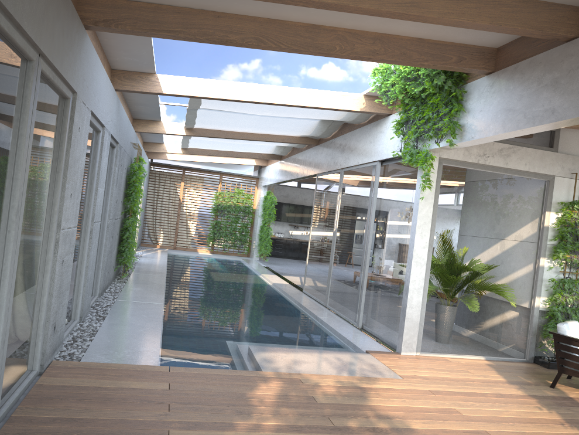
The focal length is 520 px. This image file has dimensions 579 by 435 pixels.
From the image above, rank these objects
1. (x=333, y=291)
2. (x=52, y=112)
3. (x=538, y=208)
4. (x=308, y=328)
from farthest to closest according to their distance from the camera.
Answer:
(x=333, y=291)
(x=308, y=328)
(x=538, y=208)
(x=52, y=112)

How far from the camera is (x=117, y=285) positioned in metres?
9.71

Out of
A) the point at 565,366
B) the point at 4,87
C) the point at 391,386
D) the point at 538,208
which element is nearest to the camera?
the point at 4,87

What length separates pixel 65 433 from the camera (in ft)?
11.3

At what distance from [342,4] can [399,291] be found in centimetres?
444

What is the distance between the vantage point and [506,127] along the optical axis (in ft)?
17.1

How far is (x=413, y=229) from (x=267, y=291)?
5609mm

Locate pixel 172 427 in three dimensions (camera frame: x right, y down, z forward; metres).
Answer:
(-0.84, 1.51, 3.74)

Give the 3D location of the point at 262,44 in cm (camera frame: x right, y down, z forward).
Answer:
(-26, -166, 500)

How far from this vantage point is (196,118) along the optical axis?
10.3m

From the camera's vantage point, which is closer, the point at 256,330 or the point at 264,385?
the point at 264,385

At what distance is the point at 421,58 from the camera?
17.6 ft

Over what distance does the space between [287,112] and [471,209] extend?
3485 mm

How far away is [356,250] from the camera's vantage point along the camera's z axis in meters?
8.95

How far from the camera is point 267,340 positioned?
23.4 ft

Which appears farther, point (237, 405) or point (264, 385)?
point (264, 385)

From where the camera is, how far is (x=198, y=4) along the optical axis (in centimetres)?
476

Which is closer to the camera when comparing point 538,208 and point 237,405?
point 237,405

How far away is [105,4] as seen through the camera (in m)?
4.68

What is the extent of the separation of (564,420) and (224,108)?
21.4 feet

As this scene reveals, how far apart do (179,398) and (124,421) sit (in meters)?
0.63

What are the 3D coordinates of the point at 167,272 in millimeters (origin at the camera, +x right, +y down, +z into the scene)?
(-3049, 1379, 12933)

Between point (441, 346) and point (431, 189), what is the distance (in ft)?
7.17
